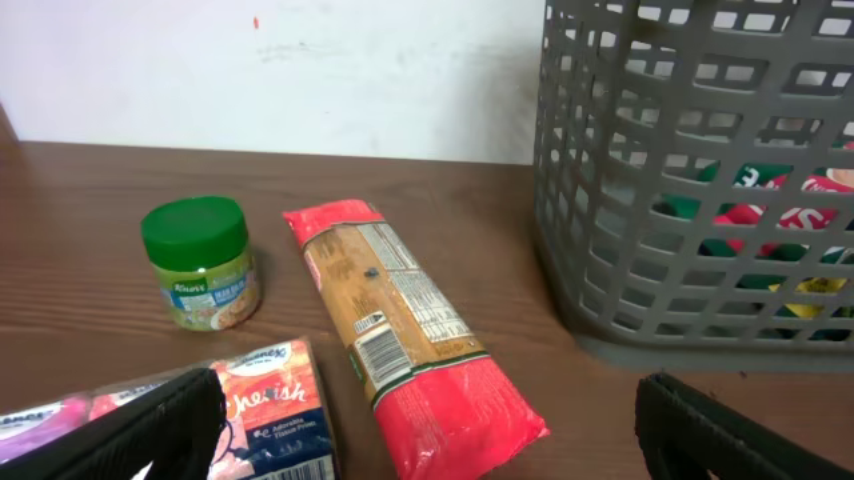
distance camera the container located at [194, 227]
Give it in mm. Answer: 290 mm
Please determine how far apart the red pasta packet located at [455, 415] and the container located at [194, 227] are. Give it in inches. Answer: 8.2 in
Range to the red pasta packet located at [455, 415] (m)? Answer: 0.241 m
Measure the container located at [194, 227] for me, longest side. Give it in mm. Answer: 99 mm
